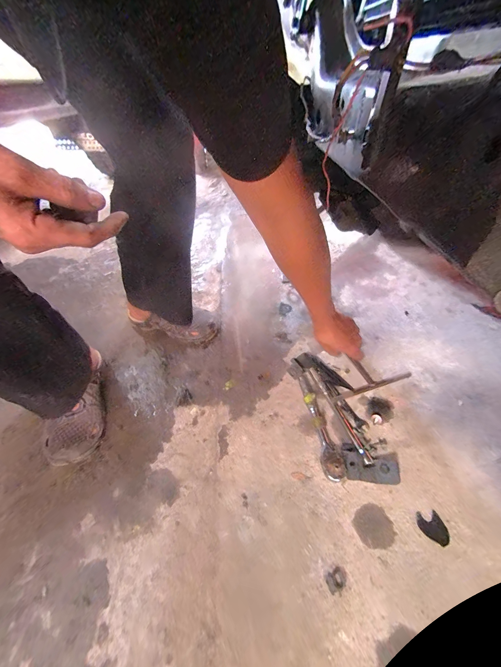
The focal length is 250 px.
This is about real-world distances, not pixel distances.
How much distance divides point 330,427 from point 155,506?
32.4 centimetres

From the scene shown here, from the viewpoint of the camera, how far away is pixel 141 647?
307mm

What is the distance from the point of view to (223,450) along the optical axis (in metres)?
0.449

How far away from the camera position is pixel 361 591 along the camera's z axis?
1.057 feet

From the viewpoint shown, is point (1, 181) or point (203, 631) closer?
point (1, 181)

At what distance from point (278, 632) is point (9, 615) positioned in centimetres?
34.8

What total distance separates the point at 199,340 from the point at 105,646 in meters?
0.490

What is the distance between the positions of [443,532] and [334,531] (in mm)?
153

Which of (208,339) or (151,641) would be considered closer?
(151,641)

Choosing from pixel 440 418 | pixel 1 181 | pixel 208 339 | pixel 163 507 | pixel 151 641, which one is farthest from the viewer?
pixel 208 339

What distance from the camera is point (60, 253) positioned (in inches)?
39.43

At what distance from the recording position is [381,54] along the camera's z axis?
132mm

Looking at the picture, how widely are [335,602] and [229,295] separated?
66.0 centimetres

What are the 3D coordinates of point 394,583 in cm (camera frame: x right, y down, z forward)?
(18.5, 32.2, 32.7)

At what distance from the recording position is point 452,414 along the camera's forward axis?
18.59 inches

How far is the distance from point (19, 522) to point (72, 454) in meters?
0.120

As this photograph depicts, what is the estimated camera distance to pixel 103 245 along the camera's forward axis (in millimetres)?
1038

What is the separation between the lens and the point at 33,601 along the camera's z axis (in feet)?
1.106

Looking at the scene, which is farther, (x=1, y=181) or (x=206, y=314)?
(x=206, y=314)

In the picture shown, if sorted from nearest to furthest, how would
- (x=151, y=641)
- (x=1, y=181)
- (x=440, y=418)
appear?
(x=1, y=181)
(x=151, y=641)
(x=440, y=418)

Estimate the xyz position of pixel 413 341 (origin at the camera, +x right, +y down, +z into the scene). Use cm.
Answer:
(37.9, 1.8, 59.1)

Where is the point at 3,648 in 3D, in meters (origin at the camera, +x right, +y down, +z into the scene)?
(-0.302, 0.386, 0.311)

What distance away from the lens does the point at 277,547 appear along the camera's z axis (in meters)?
0.359
